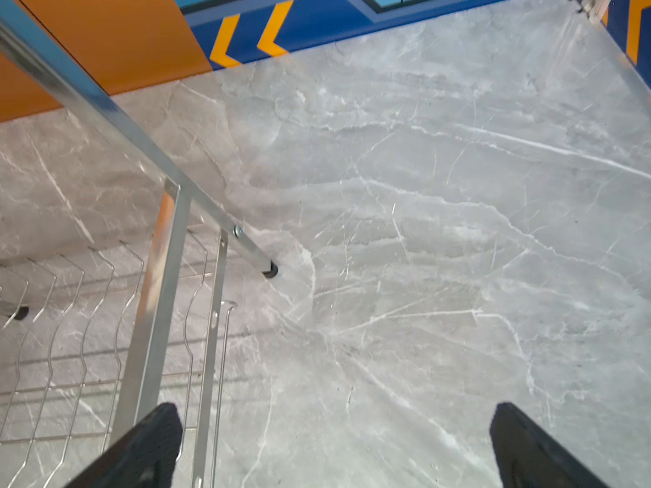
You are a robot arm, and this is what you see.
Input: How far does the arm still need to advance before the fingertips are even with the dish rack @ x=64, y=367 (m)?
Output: around 0.174 meters
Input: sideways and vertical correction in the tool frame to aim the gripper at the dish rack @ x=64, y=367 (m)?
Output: left by 0.296 meters and down by 0.167 meters
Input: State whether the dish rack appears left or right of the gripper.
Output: left
